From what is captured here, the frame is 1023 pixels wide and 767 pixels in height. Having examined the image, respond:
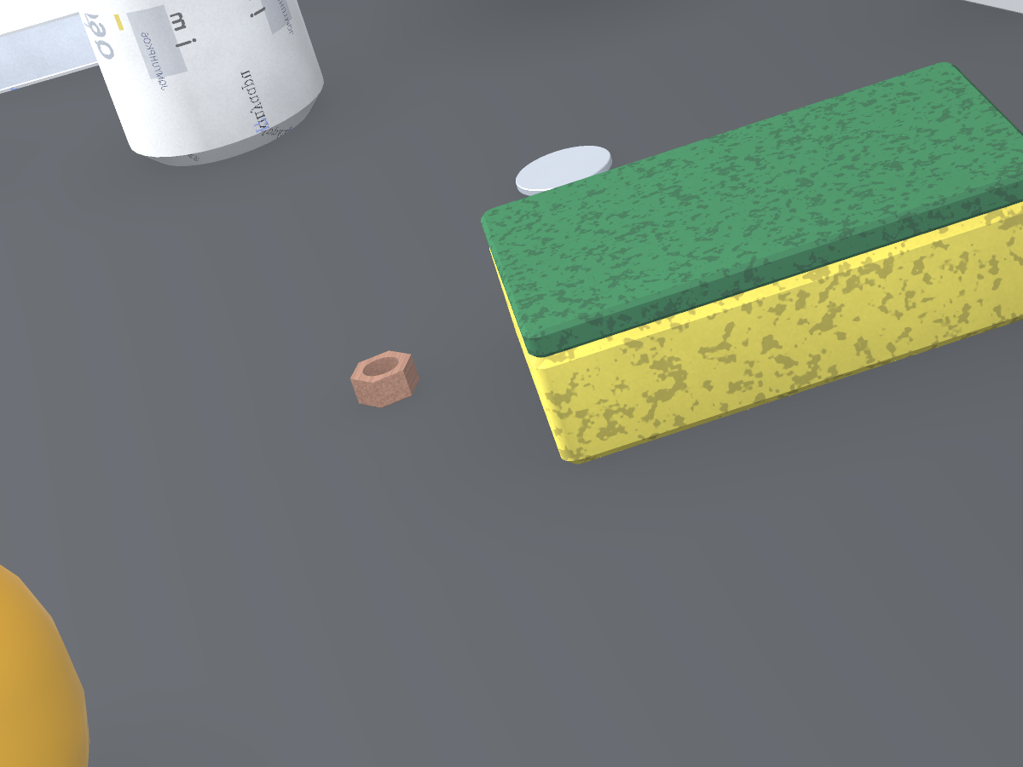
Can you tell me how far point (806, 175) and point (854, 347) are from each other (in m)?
0.042

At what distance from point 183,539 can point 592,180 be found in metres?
0.120

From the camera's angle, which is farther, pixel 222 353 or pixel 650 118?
pixel 650 118

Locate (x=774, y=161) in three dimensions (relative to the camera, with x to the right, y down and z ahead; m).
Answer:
(0.056, -0.048, 0.553)

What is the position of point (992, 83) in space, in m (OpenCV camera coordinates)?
(0.119, -0.075, 0.640)

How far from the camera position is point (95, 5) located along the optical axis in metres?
0.734

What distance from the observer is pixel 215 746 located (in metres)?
0.471

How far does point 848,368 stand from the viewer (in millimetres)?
524

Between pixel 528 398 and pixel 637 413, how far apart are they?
0.144 ft

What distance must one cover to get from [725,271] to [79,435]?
0.178m

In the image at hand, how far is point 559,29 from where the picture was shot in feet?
2.528

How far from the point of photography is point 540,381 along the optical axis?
517 mm

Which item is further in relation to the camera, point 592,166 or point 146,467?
point 592,166

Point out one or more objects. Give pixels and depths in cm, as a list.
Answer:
- sponge (765, 260): 51.2 cm
- nut (384, 379): 57.3 cm

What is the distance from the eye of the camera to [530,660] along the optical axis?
0.466 meters

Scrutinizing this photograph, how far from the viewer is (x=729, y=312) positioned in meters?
0.515

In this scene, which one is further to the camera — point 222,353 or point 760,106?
point 760,106

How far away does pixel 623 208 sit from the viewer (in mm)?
554
